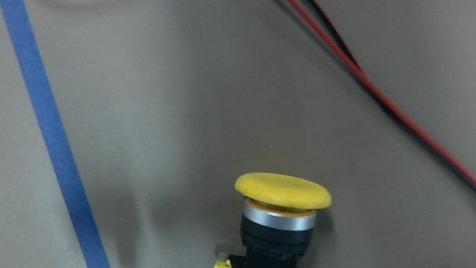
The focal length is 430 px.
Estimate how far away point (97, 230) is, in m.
0.195
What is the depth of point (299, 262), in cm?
20.0
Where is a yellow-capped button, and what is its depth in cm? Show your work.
Pixel: (275, 189)
Opposite edges: (235, 181), (331, 200)
Size in pixels = sqrt((331 - 235)^2 + (200 - 181)^2) = 98 px
Physical size: about 3.8 cm
Distance = focal length * physical size / size in pixels = 430 * 3.8 / 98 = 16.7 cm
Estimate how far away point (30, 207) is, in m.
0.193
